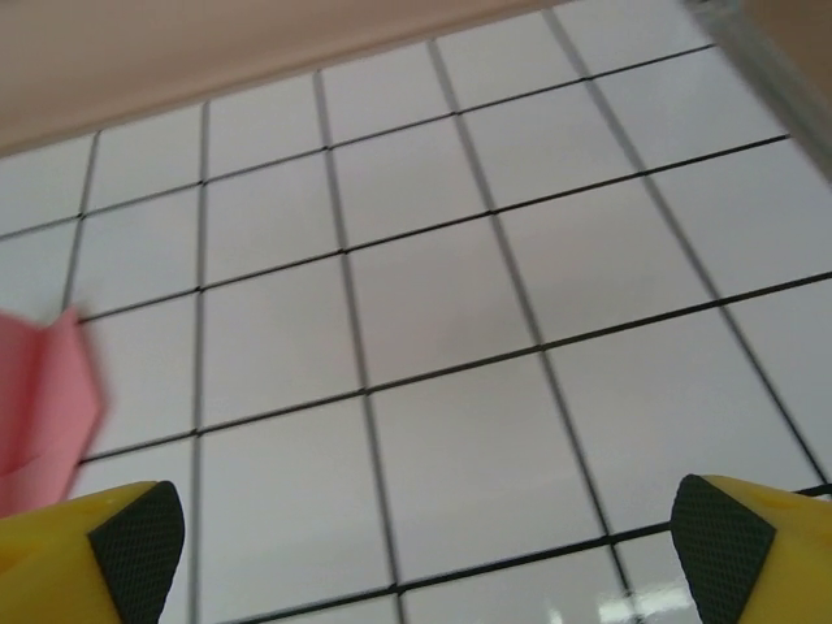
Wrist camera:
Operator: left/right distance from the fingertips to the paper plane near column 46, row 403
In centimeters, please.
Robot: left: 23.2 cm
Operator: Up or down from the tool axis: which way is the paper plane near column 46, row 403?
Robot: down
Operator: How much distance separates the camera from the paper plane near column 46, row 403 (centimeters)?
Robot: 31.5 cm
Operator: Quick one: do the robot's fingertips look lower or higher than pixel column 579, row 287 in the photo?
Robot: lower
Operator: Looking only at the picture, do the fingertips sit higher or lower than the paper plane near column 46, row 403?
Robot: lower
